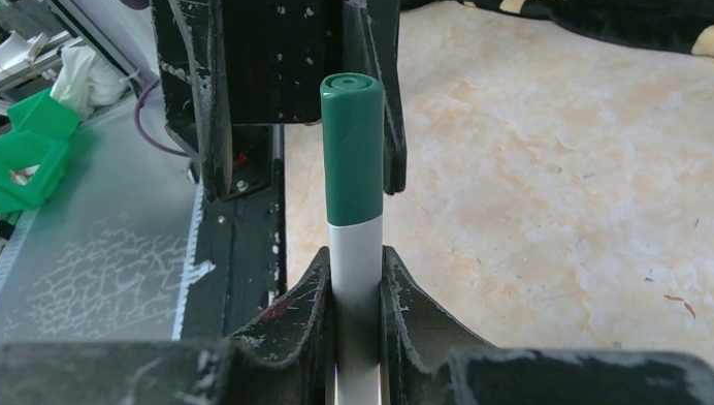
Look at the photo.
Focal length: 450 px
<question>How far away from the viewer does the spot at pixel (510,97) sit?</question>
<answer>roughly 491mm</answer>
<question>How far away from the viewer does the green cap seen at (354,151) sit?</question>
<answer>roughly 91mm</answer>
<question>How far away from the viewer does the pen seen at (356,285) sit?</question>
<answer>roughly 106mm</answer>
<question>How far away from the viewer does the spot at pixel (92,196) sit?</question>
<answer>roughly 729mm</answer>
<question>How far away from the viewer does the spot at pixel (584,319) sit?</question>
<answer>roughly 328mm</answer>
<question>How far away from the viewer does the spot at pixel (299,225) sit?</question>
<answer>roughly 510mm</answer>
